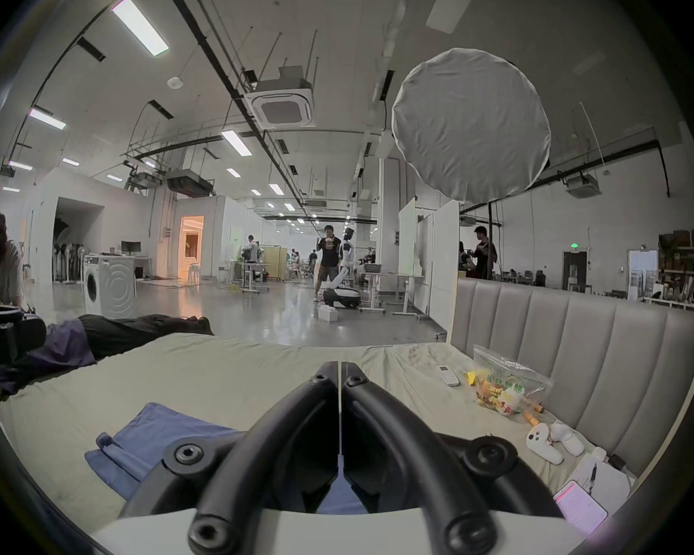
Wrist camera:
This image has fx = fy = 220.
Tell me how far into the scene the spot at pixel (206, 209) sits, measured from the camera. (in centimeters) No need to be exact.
approx. 615 cm
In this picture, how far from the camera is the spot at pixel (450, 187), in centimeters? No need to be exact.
approx. 107 cm
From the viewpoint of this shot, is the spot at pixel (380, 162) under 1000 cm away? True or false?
true
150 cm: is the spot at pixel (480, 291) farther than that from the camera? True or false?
false
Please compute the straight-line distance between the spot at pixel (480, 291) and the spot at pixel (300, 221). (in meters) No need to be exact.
approx. 7.35 m
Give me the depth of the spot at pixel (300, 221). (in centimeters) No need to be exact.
approx. 752 cm
